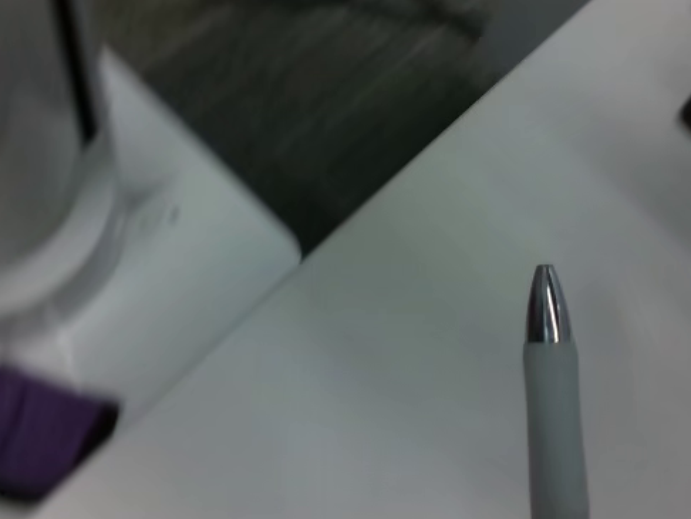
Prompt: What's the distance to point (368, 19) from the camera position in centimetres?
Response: 122.9 cm

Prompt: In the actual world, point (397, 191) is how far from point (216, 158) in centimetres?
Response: 83.2 cm

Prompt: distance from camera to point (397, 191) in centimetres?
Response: 30.6 cm

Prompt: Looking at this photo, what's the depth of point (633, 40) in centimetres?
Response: 34.6 cm

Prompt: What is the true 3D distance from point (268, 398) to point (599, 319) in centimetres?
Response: 11.8 cm

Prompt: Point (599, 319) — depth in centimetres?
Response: 29.9 cm

